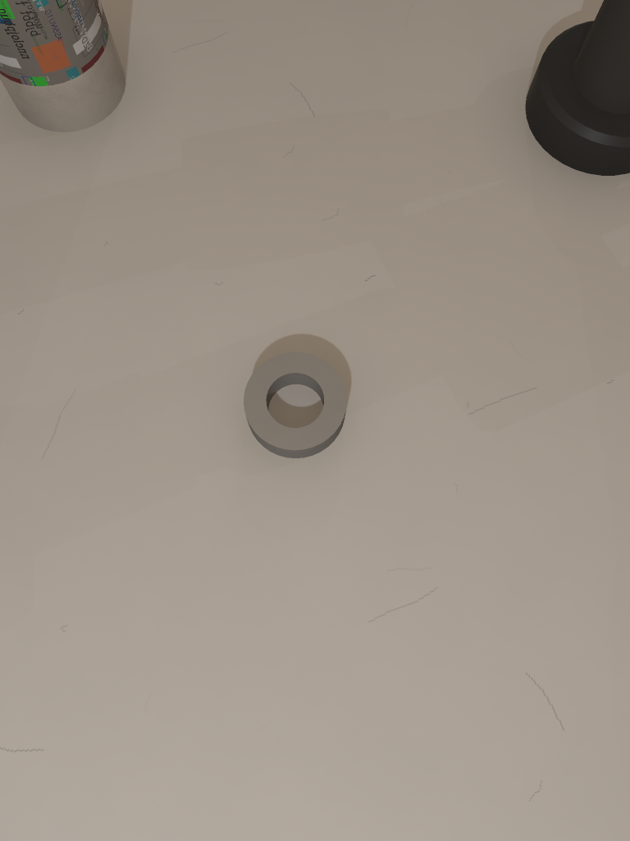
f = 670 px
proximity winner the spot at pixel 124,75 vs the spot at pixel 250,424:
spot at pixel 250,424
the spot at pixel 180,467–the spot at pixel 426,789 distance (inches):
8.2
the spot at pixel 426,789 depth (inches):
13.2
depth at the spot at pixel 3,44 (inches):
14.9
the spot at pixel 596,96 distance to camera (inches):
15.9
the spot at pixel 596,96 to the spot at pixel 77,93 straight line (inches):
12.5
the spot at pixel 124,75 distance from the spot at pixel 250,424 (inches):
10.5
